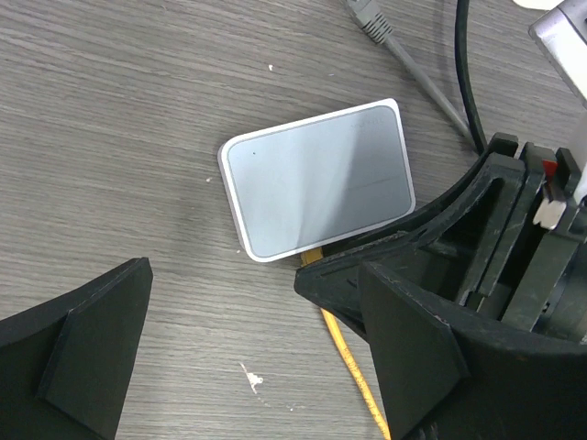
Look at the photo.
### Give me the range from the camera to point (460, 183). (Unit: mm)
199 mm

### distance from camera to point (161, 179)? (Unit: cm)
21.6 cm

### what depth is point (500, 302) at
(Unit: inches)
6.3 in

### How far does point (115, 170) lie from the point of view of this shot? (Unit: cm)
20.8 cm

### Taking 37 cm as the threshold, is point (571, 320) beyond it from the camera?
no

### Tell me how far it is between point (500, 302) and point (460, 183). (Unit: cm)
6.3 cm

